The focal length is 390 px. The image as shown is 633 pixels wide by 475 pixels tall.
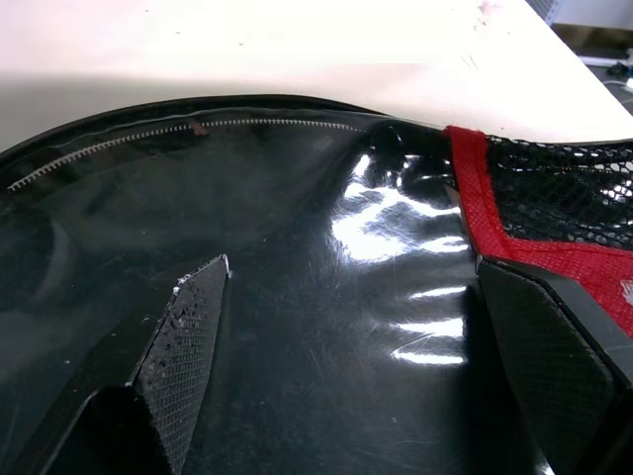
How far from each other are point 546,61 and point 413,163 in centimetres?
16.5

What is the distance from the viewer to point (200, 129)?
0.438 feet

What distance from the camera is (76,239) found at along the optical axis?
0.111 meters

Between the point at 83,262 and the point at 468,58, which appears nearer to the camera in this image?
the point at 83,262

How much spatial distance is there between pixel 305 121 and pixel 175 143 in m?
0.045

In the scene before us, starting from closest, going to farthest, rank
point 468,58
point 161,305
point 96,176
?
point 161,305 < point 96,176 < point 468,58

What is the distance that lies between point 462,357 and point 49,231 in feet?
0.385

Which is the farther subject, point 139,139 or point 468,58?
point 468,58

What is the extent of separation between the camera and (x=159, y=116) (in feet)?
0.429

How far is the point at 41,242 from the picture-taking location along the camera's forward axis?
0.354ft

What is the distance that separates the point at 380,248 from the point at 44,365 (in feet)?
0.293

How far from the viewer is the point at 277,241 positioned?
4.49 inches

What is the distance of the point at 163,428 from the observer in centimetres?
6.4

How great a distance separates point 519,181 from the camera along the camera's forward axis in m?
0.125

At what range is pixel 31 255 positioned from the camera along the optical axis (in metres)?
0.105

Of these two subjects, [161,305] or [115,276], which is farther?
[115,276]

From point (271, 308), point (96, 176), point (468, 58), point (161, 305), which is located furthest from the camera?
point (468, 58)

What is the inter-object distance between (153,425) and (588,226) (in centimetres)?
12.8

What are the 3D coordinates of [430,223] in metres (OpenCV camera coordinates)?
(0.035, -0.005, 0.119)

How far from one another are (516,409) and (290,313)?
5.7cm

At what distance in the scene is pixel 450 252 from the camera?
0.372ft

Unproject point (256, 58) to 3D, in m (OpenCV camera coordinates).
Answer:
(-0.030, -0.091, 0.194)

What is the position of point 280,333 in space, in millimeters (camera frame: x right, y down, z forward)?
(-9, 23, 98)
